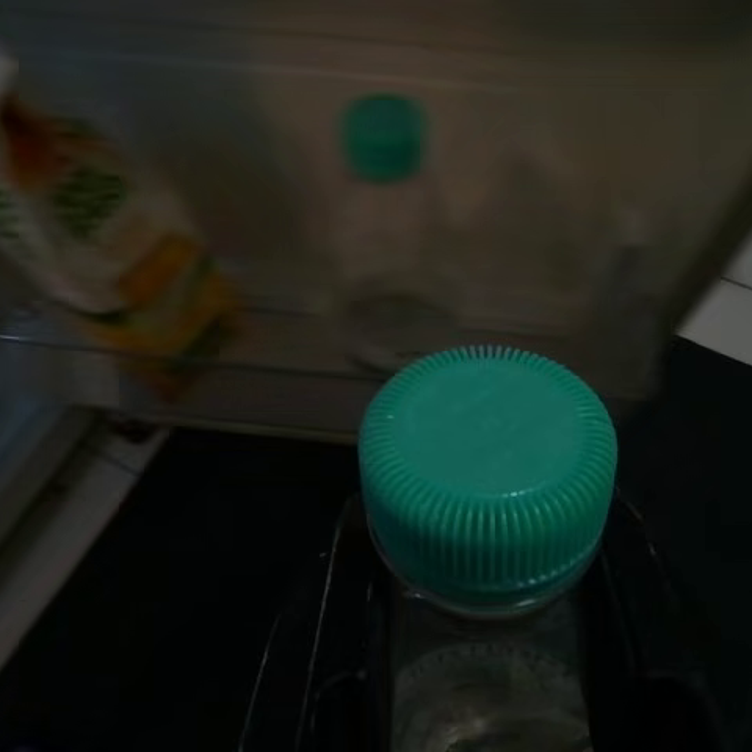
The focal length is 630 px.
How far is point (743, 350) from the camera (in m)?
0.628
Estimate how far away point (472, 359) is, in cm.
8.1
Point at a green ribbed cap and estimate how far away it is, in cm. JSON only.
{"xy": [488, 450], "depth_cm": 7.0}
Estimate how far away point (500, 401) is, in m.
0.075
